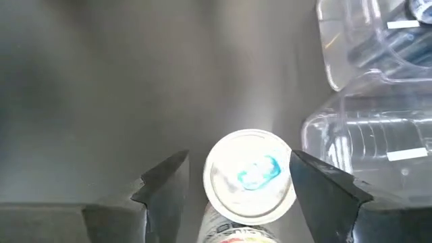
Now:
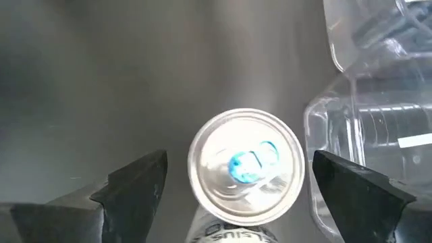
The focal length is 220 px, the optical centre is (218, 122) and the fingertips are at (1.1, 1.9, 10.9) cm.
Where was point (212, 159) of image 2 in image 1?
[224, 170]
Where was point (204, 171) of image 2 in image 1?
[217, 179]
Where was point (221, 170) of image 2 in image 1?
[231, 179]
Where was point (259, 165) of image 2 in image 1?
[261, 174]
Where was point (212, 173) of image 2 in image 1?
[223, 180]
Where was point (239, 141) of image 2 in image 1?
[245, 154]
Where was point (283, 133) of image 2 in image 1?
[282, 149]
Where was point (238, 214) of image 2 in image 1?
[244, 215]
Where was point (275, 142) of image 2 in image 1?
[274, 155]
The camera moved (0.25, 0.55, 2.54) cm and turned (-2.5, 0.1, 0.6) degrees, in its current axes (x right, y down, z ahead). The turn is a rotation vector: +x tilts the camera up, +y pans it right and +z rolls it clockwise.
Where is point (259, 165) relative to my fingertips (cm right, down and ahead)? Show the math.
Same point in image 1: (261, 174)
Lens distortion: small
Without the rotation = (261, 174) rotated by (2.5, -0.1, -0.6) degrees = (261, 164)
Parallax in x = 261 − 259 = 2 px, too small to triangulate
Depth ≈ 9.2 cm
Right of the camera = (x − centre x) × depth / focal length = (259 − 218) × 9.2 / 220 = 1.7 cm
Down from the camera = (y − centre y) × depth / focal length = (165 − 122) × 9.2 / 220 = 1.8 cm
From the fingertips = (right, down, depth) − fingertips = (1.7, 1.8, 9.2) − (1.1, 1.9, 10.9) = (0.6, -0.1, -1.7) cm
Would closing now pinch that exact spot? yes
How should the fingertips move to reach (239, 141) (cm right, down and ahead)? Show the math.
Same point in image 1: (245, 154)
Lens distortion: small
Without the rotation = (245, 154) rotated by (2.5, -0.1, -0.6) degrees = (245, 144)
Parallax in x = 245 − 239 = 6 px, too small to triangulate
Depth ≈ 9.6 cm
Right of the camera = (x − centre x) × depth / focal length = (239 − 218) × 9.6 / 220 = 0.9 cm
Down from the camera = (y − centre y) × depth / focal length = (141 − 122) × 9.6 / 220 = 0.8 cm
From the fingertips = (right, down, depth) − fingertips = (0.9, 0.8, 9.6) − (1.1, 1.9, 10.9) = (-0.2, -1.1, -1.3) cm
Would closing now pinch that exact spot? maybe
